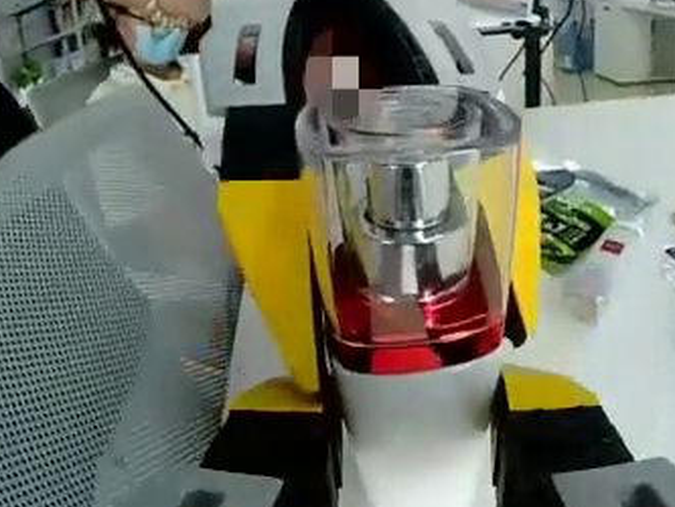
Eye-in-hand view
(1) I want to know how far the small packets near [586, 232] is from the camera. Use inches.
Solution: about 11.8 inches
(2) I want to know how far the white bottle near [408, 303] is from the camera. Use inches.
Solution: about 2.9 inches
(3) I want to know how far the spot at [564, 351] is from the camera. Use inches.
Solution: about 8.7 inches
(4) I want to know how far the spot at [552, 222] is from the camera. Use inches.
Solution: about 12.7 inches
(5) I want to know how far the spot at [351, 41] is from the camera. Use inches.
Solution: about 5.6 inches
